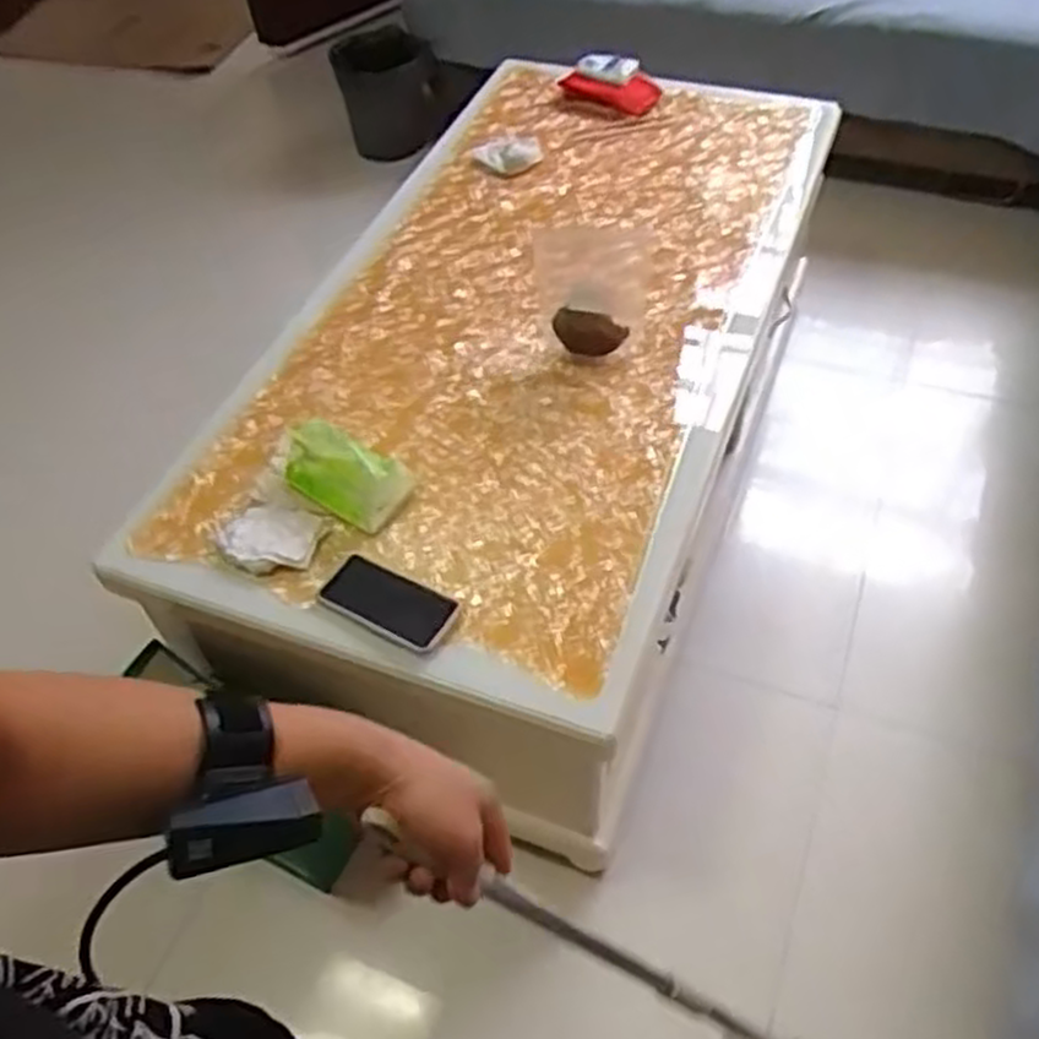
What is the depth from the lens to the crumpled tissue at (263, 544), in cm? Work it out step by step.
Edges: (215, 537), (322, 537)
True size across the line of sight ≈ 13.3 cm
Size in pixels = 322 − 215 = 107 px
Focal length ≈ 930 px
Distance = focal length × true size / size in pixels = 930 × 13.3 / 107 = 115.6 cm
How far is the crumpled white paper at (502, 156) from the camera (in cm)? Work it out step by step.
Edges: (478, 164), (539, 144)
True size across the line of sight ≈ 11.8 cm
Size in pixels = √((539 − 478)² + (164 − 144)²) = 64 px
Distance = focal length × true size / size in pixels = 930 × 11.8 / 64 = 171.5 cm
